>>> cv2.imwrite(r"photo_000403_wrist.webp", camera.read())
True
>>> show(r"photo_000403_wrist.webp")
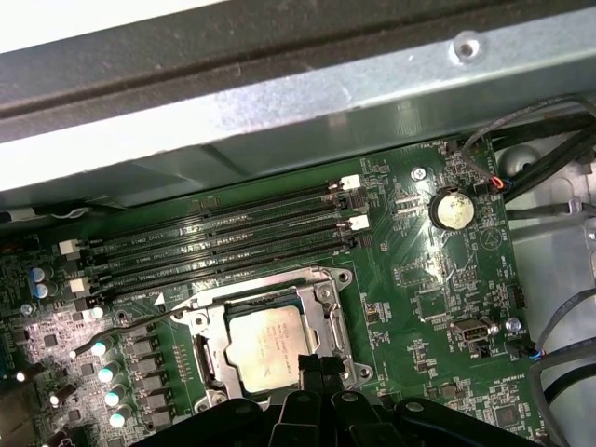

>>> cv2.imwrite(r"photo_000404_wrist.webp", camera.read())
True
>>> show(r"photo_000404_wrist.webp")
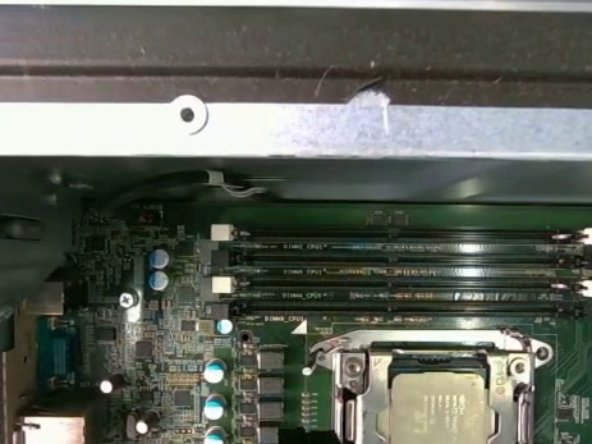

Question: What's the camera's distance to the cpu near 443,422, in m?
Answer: 0.204 m

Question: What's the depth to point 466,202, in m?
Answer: 0.215 m

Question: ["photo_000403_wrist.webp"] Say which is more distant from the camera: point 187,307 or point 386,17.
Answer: point 187,307

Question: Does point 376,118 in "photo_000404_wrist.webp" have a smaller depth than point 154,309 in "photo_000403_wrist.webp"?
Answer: yes

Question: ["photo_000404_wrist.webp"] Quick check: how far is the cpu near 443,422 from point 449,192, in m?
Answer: 0.094 m

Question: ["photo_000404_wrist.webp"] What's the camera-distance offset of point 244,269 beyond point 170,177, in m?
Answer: 0.052 m

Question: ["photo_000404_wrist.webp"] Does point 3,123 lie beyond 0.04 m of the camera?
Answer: yes

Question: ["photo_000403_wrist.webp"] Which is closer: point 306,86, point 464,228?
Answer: point 306,86

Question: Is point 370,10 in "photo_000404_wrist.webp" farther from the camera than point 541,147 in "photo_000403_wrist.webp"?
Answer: no

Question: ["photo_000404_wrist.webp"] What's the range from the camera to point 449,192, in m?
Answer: 0.193 m

